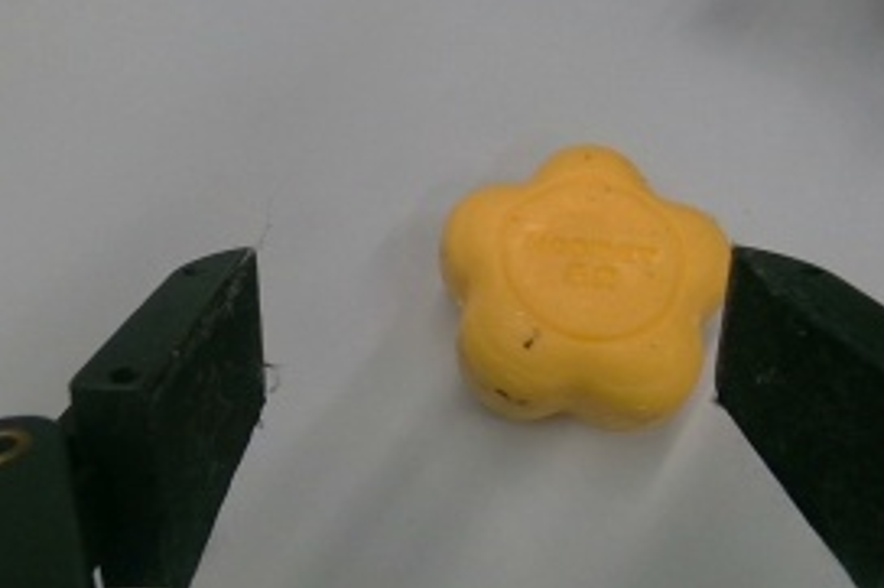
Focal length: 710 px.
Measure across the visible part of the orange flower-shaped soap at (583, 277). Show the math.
Physical size ≈ 6.1 cm
Endpoints: (570, 413), (596, 148)
Size in the image = sqrt((596 - 570)^2 + (413 - 148)^2) = 266 px
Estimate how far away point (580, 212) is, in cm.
15.4
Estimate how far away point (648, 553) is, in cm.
15.3
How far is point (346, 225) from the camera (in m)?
0.194
